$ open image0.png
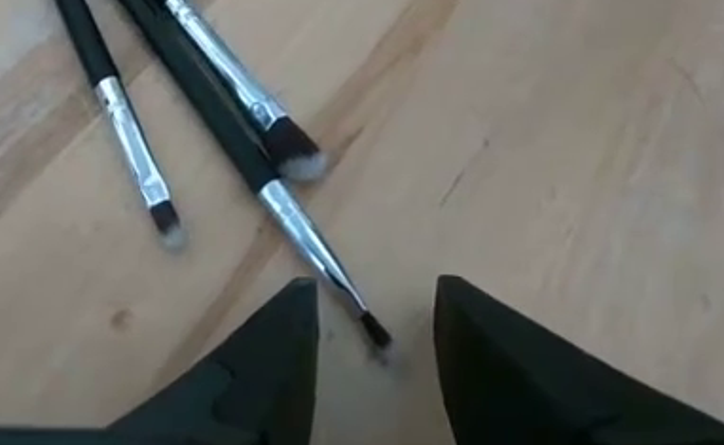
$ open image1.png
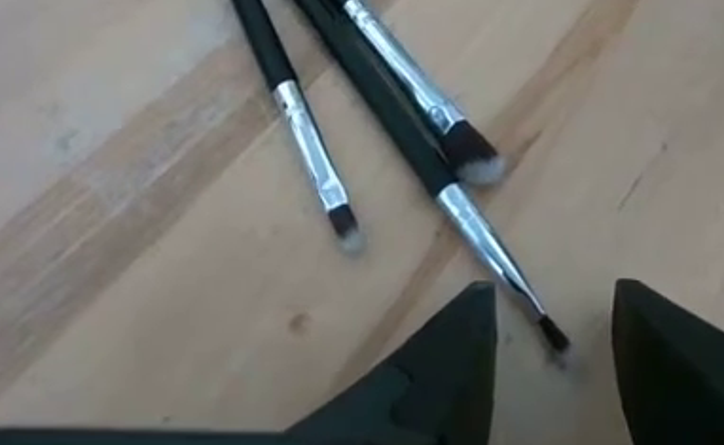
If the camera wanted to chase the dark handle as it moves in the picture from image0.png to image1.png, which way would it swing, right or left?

Right

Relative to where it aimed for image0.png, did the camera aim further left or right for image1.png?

Left

